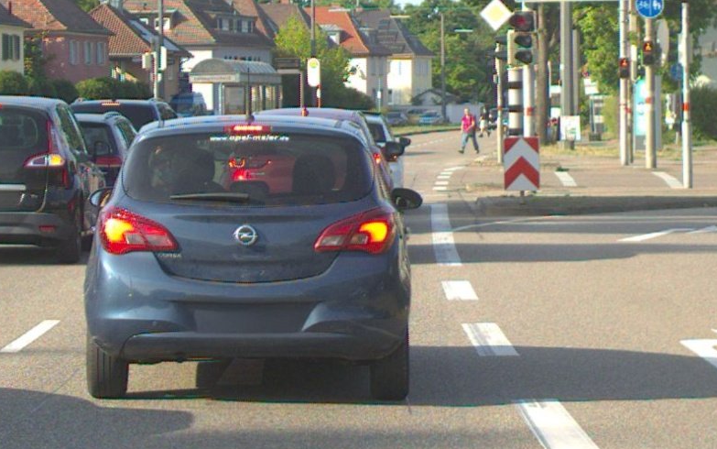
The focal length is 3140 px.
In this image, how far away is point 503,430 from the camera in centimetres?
1524

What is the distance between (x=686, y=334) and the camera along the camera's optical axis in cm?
2177

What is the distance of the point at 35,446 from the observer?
46.6 ft

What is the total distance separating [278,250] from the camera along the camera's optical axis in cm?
1560

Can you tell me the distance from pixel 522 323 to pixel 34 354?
444 centimetres

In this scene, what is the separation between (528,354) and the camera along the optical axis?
19.8 meters

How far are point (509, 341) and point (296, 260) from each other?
214 inches

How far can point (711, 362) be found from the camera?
19.3 metres

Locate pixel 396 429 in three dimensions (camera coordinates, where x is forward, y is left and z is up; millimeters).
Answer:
(15079, -184, -974)

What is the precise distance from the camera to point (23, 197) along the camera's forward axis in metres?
30.1

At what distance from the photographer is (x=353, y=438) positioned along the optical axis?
14.6m

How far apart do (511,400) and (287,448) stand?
9.17 ft

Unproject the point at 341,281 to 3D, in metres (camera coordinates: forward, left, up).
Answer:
(15.61, 0.09, -0.28)

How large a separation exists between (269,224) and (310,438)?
1414mm

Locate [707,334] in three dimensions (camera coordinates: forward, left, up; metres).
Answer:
(21.76, -2.41, -0.76)

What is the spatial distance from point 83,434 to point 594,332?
25.3 feet

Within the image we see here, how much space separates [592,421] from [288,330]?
5.18 ft

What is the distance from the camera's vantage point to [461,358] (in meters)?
19.5
